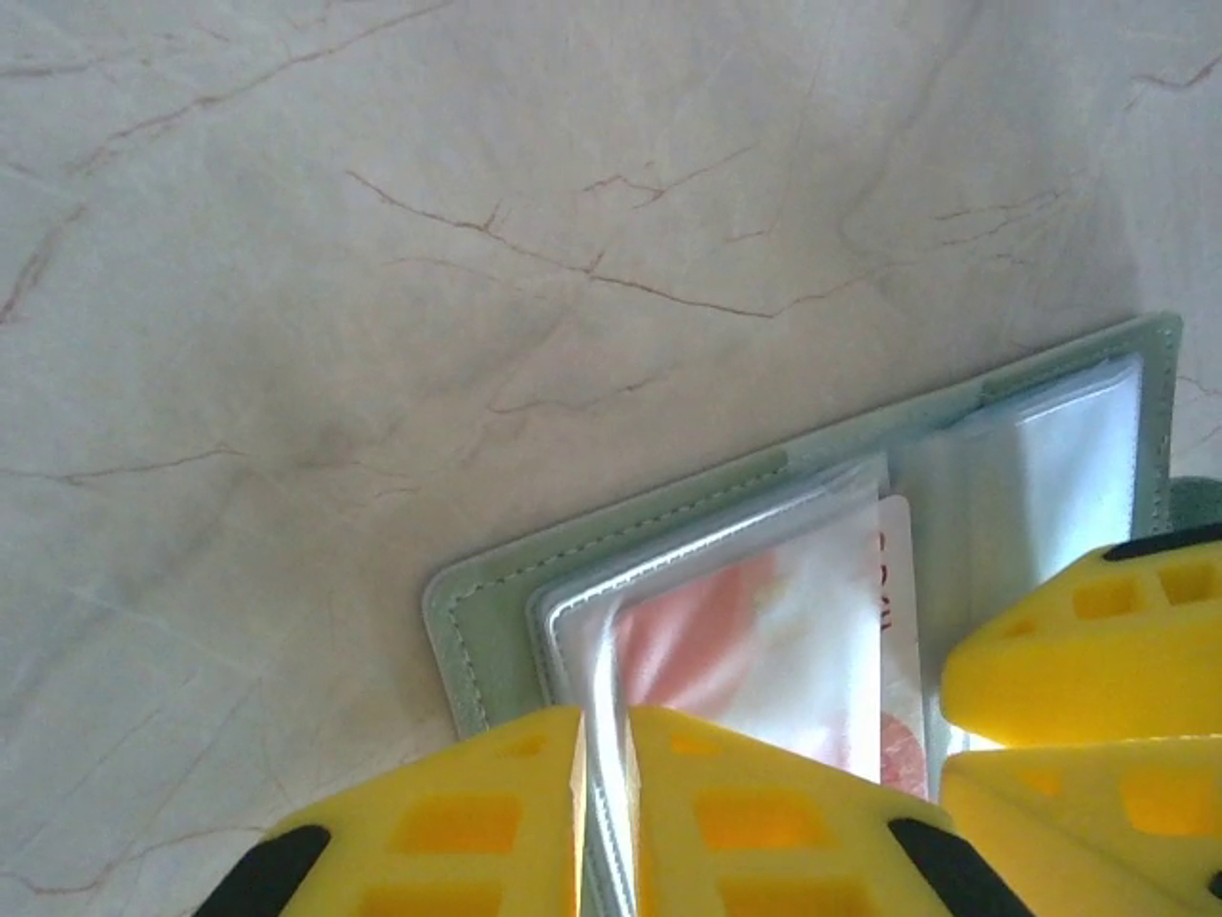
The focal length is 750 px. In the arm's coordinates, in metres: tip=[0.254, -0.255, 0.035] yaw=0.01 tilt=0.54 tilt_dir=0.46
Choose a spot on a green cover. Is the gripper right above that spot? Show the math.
Green cover: at (480, 612)
Spot straight below the gripper: (563, 699)
Gap right in the picture ≈ -0.010 m
Gap up in the picture ≈ 0.013 m
Picture right, in the arm's axes = (cos(yaw), sin(yaw)) = (cos(0.01), sin(0.01)) = (1.000, 0.010)
Picture up, in the arm's axes = (-sin(yaw), cos(yaw)) = (-0.010, 1.000)
Move = gap right × picture right + gap up × picture up = -0.010 × (1.000, 0.010) + 0.013 × (-0.010, 1.000) = (-0.010, 0.013) m
Target = tip + move = (0.254, -0.255) + (-0.010, 0.013) = (0.244, -0.242) m
Length of the move = √((-0.010)² + 0.013²) = 0.016 m
Lined up (within 0.02 m)? 0.016 < 0.02, so yes
